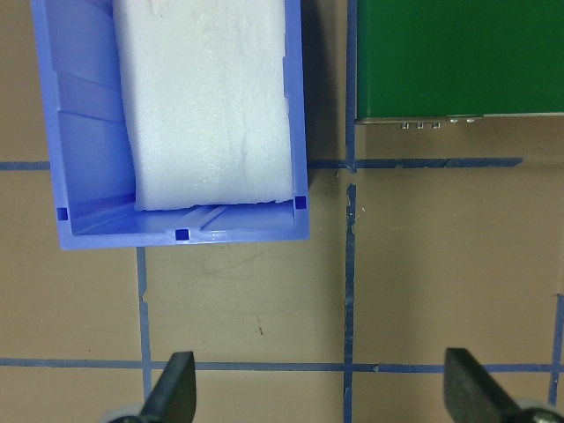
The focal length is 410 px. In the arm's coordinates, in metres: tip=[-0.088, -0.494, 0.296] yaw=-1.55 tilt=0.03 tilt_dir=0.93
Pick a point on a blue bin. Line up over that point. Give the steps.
Blue bin: at (92, 175)
Where the gripper would land: (304, 239)
Gap right in the picture ≈ -0.184 m
Gap up in the picture ≈ 0.076 m
Picture right, in the arm's axes = (cos(yaw), sin(yaw)) = (cos(-1.55), sin(-1.55)) = (0.021, -1.000)
Picture up, in the arm's axes = (-sin(yaw), cos(yaw)) = (1.000, 0.021)
Move = gap right × picture right + gap up × picture up = -0.184 × (0.021, -1.000) + 0.076 × (1.000, 0.021) = (0.072, 0.186) m
Target = tip + move = (-0.088, -0.494) + (0.072, 0.186) = (-0.016, -0.308) m
Length of the move = √(0.072² + 0.186²) = 0.199 m
Lined up to begin with (within 0.02 m)? 0.199 ≥ 0.02, so no
